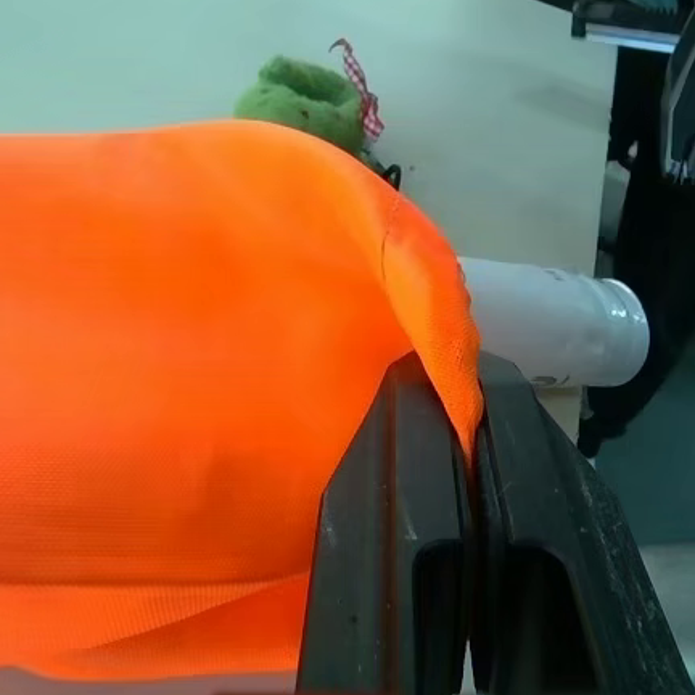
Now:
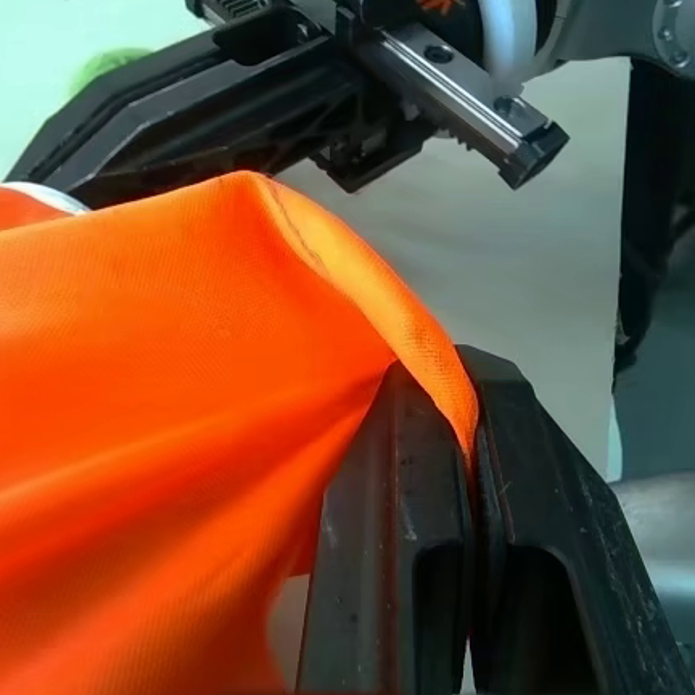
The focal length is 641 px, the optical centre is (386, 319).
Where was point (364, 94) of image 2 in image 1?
moved
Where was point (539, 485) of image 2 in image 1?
on the gripper
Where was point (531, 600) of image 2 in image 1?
on the gripper
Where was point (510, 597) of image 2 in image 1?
on the gripper
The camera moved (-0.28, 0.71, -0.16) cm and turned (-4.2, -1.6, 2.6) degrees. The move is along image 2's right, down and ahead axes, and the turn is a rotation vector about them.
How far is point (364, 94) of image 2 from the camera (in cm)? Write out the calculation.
In image 1: it moved, so can't triangulate
Depth by eye ~ 13.5 cm
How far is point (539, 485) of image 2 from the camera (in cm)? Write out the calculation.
In image 1: it moves with the camera, so can't triangulate
Depth by eye ~ 6.5 cm
